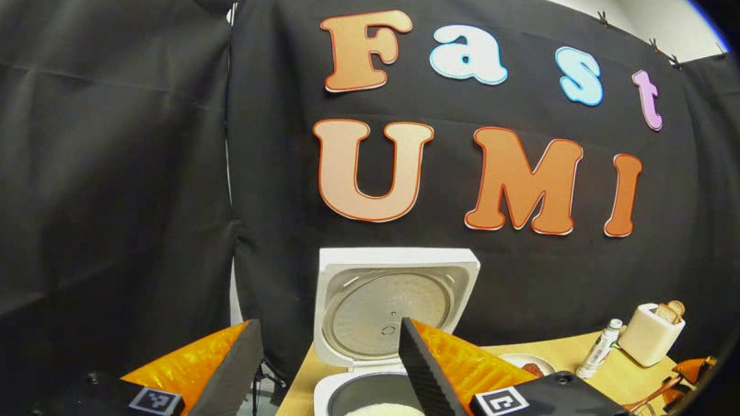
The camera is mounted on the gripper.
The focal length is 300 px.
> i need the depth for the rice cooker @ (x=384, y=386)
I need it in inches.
Estimated at 17.5 in.
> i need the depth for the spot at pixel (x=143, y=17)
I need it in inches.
Estimated at 14.5 in.
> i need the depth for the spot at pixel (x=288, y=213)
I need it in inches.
Estimated at 34.6 in.
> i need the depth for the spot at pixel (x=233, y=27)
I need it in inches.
Estimated at 29.2 in.
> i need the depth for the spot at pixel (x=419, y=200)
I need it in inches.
Estimated at 30.9 in.
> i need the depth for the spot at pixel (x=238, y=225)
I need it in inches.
Estimated at 34.1 in.
